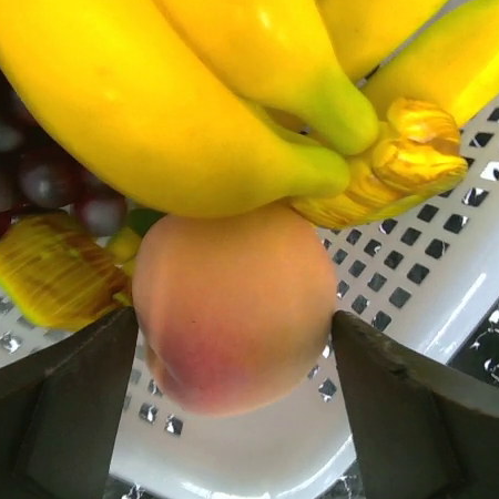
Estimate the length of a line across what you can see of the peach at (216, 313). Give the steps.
Physical size ~ 6.1 cm
Opposite edges: (139, 321), (335, 301)
Size in the image = sqrt((335 - 139)**2 + (321 - 301)**2) = 197 px
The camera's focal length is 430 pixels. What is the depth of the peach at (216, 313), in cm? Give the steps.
Distance = focal length * physical size / size in the image = 430 * 6.1 / 197 = 13.3 cm
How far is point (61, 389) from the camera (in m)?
0.09
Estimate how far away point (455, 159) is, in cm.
12.5
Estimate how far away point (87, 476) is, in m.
0.10
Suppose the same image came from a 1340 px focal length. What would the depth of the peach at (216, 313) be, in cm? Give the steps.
Distance = focal length * physical size / size in the image = 1340 * 6.1 / 197 = 41.5 cm
